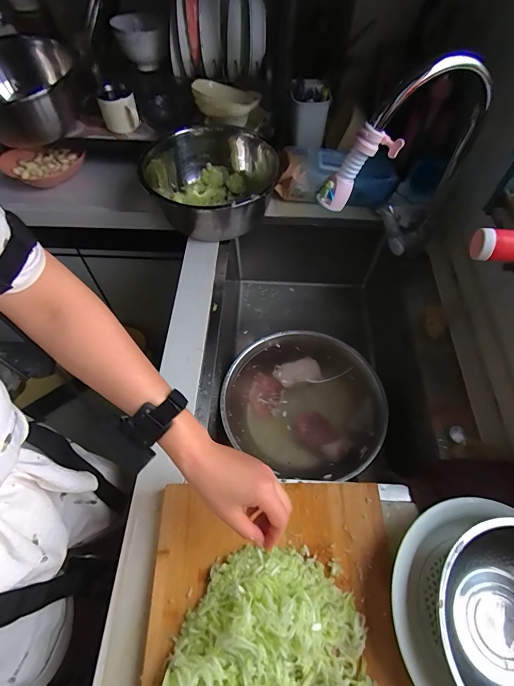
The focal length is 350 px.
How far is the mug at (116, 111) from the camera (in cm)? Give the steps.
Edges: (109, 81), (125, 135)
True span: about 13.5 cm
Span in the image = sqrt((125 - 109)^2 + (135 - 81)^2) = 56 px
Depth = focal length * true span / span in the image = 350 * 13.5 / 56 = 84.4 cm
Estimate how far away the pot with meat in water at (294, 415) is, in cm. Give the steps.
Edges: (218, 405), (388, 405)
True span: about 34.2 cm
Span in the image = 388 - 218 = 170 px
Depth = focal length * true span / span in the image = 350 * 34.2 / 170 = 70.4 cm
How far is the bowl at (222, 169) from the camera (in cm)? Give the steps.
Edges: (139, 173), (281, 173)
True span: about 31.3 cm
Span in the image = 281 - 139 = 142 px
Depth = focal length * true span / span in the image = 350 * 31.3 / 142 = 77.1 cm
